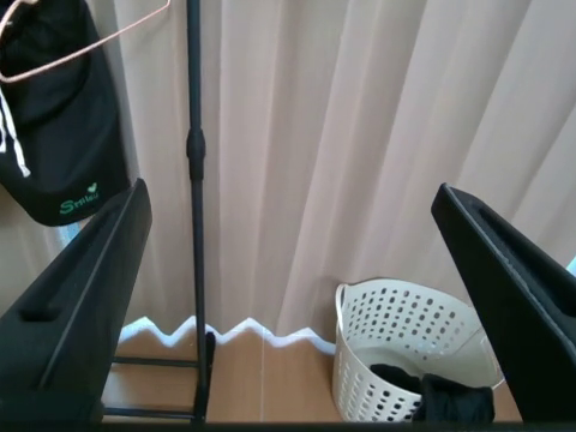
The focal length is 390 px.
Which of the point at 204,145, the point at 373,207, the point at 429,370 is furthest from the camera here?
the point at 429,370

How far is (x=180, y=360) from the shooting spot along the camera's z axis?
1.23 metres

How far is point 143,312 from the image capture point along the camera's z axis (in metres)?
1.29

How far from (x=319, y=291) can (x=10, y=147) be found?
0.92 meters

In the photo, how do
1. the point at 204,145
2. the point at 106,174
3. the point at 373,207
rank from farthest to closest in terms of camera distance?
1. the point at 373,207
2. the point at 106,174
3. the point at 204,145

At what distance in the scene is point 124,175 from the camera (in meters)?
0.89

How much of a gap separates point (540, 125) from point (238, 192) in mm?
717

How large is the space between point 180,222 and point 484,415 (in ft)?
2.88

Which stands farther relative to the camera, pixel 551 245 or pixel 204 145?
pixel 551 245

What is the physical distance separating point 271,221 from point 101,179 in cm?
46.3

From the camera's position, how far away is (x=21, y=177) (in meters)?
0.68

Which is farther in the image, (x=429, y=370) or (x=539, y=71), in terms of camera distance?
(x=429, y=370)

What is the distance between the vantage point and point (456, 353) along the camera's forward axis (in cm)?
117.0

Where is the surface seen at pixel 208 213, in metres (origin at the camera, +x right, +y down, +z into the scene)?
(-0.212, -0.008, 1.013)

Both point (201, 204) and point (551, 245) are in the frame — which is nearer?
point (201, 204)

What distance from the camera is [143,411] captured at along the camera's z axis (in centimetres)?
108.4

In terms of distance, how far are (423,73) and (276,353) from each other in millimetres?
968

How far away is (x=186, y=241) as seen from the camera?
1132 mm

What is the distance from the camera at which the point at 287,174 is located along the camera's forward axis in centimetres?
98.3

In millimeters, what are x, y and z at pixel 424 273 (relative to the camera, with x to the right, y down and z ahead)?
(405, 171, 1181)

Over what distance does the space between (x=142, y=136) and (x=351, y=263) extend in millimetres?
665

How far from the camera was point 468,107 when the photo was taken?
86.4cm

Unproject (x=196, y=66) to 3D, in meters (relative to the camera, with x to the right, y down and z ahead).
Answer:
(-0.143, -0.231, 0.589)
